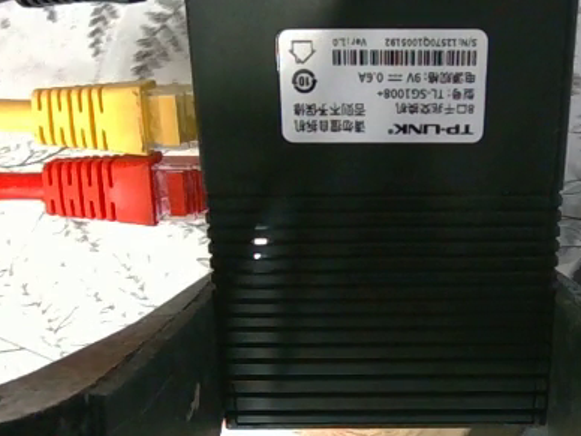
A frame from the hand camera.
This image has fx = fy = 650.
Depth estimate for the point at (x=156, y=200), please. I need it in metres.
0.133 m
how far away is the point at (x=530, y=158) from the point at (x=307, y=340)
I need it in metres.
0.055 m
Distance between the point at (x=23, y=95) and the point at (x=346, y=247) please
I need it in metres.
0.094 m
